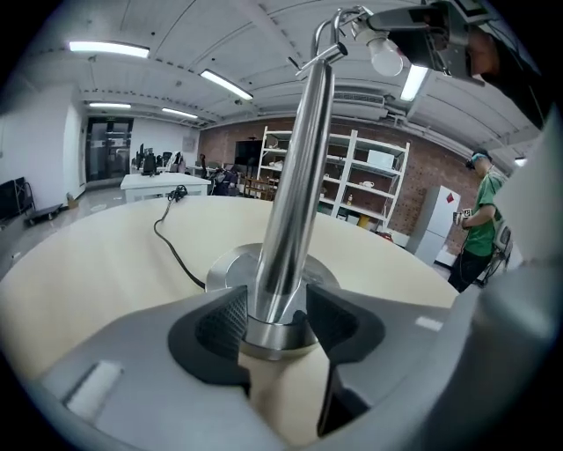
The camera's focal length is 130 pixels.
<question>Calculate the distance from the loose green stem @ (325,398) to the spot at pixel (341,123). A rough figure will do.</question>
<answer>I'd need a view that shows the loose green stem, and this one doesn't.</answer>
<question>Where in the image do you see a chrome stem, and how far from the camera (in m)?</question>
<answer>(295,194), 0.1 m</answer>
